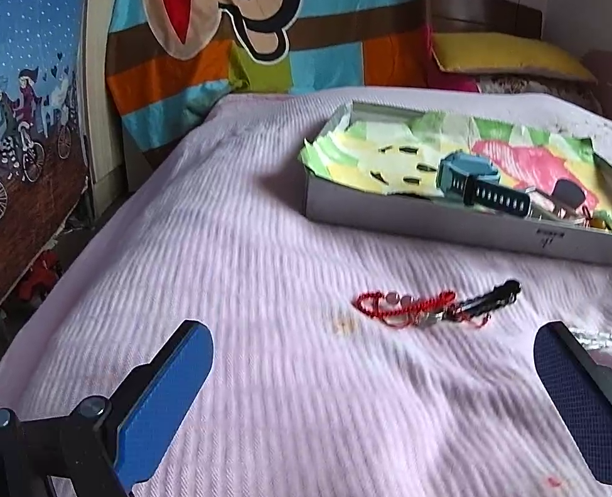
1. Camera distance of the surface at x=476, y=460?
It's 12.2 cm away.
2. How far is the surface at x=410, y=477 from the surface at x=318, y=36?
153.6 cm
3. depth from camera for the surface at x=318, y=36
Around 135.6 cm.
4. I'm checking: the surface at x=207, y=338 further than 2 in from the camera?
yes
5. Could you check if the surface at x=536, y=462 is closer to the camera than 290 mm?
yes
